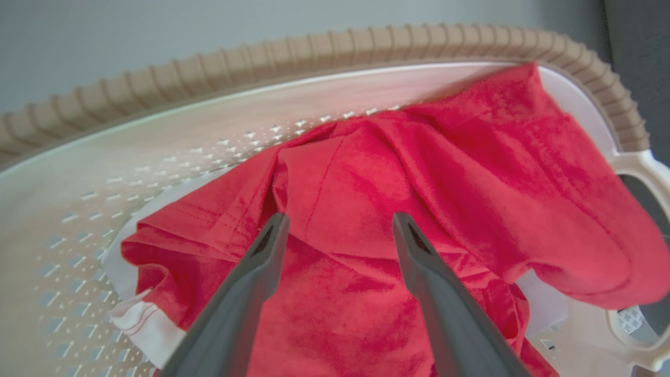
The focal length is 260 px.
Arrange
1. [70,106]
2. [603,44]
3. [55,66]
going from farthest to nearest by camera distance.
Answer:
[603,44], [55,66], [70,106]

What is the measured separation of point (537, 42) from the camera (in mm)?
97

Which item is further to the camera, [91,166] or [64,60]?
[64,60]

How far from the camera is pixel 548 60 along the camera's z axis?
4.16 inches

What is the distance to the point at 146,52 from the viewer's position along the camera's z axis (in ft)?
0.654

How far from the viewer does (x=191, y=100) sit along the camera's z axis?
85 mm

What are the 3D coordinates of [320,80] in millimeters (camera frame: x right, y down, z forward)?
(-5, -44, 94)

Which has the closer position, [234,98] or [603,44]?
[234,98]

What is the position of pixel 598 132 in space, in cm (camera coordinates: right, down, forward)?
(12.5, -3.2, 11.6)

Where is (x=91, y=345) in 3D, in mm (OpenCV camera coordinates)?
(-133, 80, 132)

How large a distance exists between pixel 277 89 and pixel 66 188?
9.8 centimetres

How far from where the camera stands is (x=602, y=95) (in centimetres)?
10.6

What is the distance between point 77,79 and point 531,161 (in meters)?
0.310

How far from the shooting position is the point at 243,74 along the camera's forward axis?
0.270ft

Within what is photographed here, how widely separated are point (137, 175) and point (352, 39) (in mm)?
117

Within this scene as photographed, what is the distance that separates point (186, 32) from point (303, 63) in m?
0.186

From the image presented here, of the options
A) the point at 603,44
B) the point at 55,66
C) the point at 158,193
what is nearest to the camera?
the point at 158,193

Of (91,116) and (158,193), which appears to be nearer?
(91,116)

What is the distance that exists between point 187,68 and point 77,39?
0.693 feet

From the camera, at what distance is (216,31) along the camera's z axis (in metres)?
0.209

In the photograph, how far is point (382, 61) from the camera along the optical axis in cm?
9.7

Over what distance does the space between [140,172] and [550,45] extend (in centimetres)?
18.8

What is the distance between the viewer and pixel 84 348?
128mm
